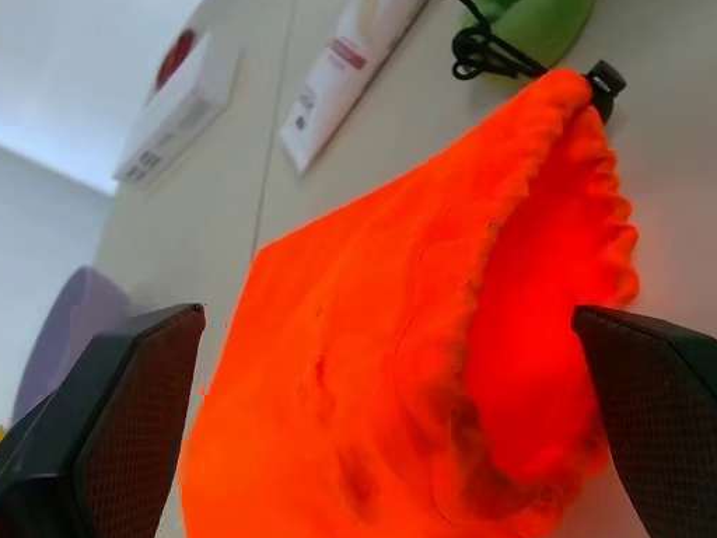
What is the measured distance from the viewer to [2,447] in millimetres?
58

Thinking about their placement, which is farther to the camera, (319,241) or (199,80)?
(199,80)

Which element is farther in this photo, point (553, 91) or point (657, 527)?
point (553, 91)

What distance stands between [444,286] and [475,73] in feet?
0.414

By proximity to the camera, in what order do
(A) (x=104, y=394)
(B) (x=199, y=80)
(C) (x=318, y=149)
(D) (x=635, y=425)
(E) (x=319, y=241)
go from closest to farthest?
(A) (x=104, y=394)
(D) (x=635, y=425)
(E) (x=319, y=241)
(C) (x=318, y=149)
(B) (x=199, y=80)

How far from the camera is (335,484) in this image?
0.378 ft

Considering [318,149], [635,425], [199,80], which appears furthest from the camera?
[199,80]

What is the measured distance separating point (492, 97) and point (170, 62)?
661mm

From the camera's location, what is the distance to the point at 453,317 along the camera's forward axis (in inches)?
3.72

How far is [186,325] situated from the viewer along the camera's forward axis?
0.093m

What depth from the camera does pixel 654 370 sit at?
0.258 feet

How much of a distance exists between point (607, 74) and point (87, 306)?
357mm

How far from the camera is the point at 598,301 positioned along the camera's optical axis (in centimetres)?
12.5

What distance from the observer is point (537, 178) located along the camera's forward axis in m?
0.125

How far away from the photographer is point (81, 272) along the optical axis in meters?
0.431

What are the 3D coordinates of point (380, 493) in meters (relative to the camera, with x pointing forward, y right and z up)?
(0.105, 0.004, -0.043)

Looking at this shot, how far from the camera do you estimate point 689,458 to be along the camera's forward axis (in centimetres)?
7.1

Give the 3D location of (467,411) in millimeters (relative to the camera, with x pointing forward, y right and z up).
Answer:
(87, 17, -22)

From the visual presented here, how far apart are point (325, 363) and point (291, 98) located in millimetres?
300

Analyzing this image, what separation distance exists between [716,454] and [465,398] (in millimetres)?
33

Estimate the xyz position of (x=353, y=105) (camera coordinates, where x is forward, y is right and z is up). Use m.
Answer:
(0.312, -0.003, 0.091)

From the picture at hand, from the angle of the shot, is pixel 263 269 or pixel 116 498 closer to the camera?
pixel 116 498

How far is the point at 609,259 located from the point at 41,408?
11.5 centimetres
